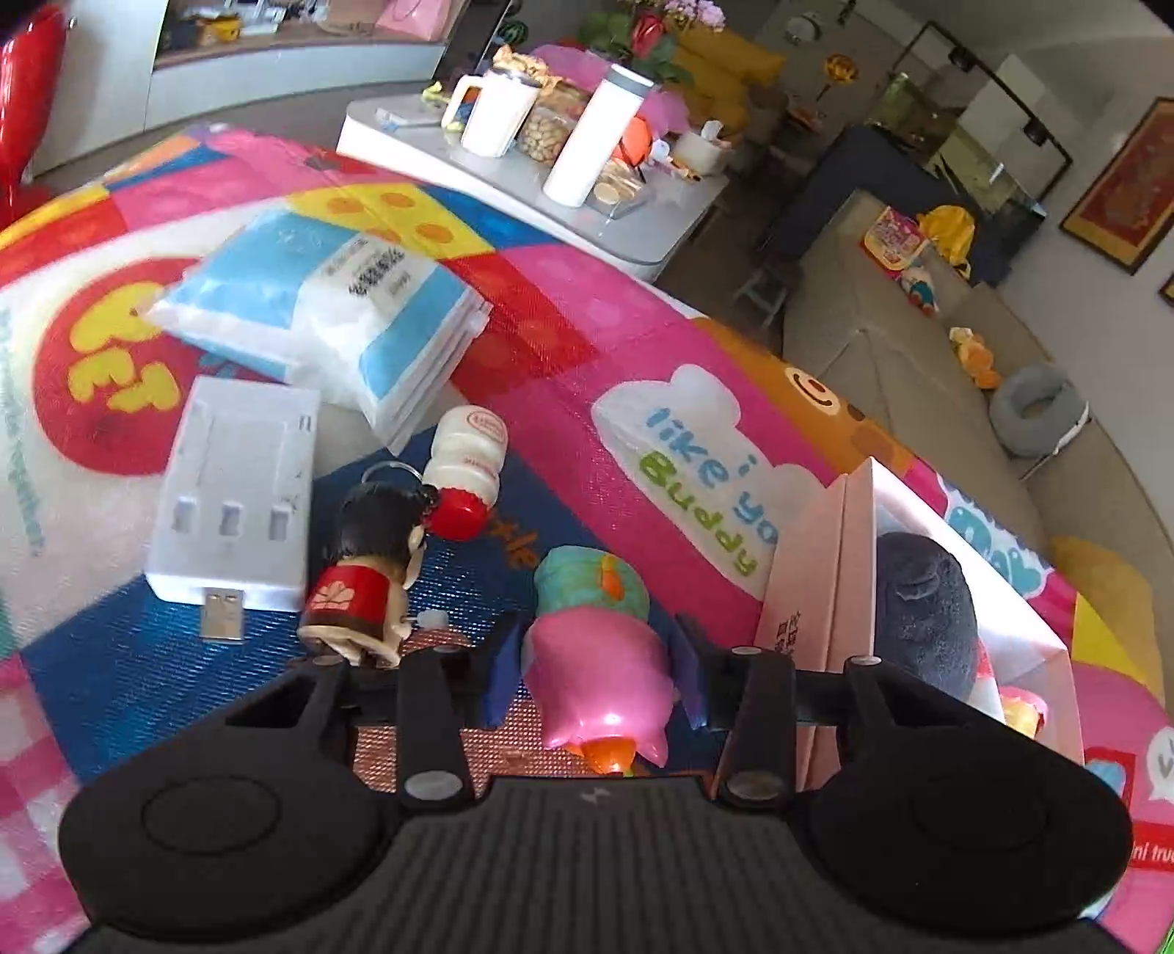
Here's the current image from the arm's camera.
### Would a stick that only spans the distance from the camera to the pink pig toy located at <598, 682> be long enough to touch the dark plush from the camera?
No.

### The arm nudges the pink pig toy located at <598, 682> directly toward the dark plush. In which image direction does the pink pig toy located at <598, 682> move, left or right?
Right.

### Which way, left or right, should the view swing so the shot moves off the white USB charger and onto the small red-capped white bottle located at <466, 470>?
Right.

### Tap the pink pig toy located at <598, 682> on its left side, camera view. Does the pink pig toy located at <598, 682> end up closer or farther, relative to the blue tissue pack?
Farther.

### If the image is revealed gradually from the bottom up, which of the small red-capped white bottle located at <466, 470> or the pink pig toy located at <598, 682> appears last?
The small red-capped white bottle.

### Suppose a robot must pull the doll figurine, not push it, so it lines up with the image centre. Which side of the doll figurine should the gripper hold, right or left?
Right.

